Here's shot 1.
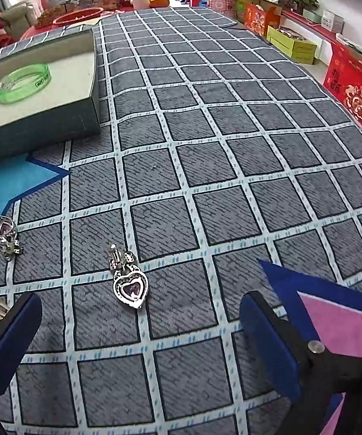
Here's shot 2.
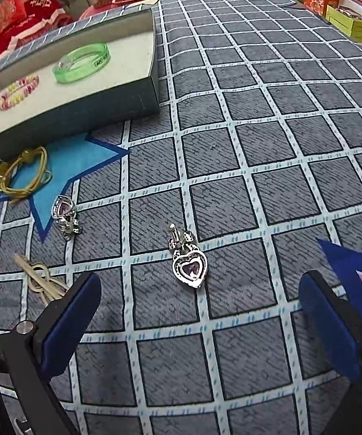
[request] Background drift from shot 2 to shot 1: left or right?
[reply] Left
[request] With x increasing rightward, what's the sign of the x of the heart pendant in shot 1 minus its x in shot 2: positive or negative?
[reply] Negative
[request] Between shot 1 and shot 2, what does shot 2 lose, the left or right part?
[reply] Right
